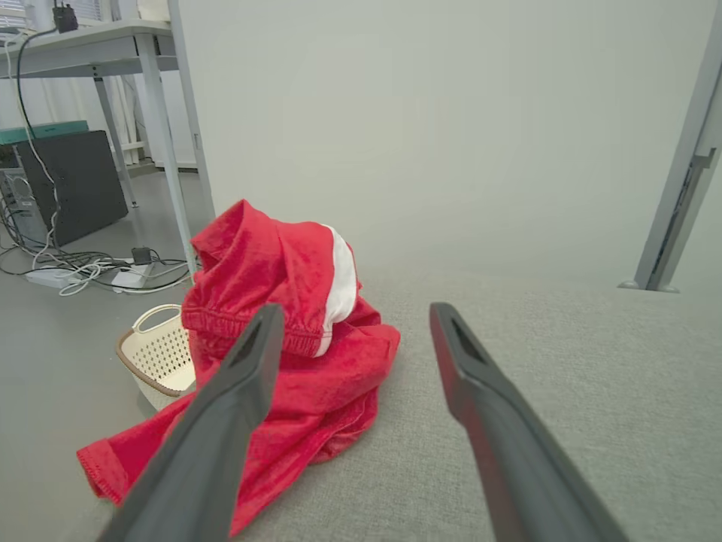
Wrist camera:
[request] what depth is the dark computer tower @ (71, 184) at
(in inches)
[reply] 67.6 in
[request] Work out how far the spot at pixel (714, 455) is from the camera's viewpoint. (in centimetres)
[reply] 21.6 cm
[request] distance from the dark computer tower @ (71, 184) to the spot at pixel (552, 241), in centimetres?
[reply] 202.2 cm
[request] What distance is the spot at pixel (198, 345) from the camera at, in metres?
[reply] 0.261 m
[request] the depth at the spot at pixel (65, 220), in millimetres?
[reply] 1703 mm
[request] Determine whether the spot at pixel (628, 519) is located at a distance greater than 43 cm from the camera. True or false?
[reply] false
